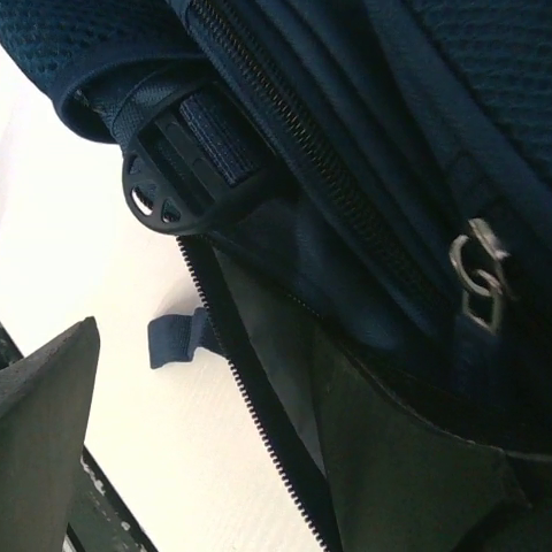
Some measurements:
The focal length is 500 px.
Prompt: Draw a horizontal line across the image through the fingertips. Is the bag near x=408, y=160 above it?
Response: yes

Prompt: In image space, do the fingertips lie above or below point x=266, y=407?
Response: above

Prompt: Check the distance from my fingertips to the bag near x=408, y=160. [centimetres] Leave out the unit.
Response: 7.8

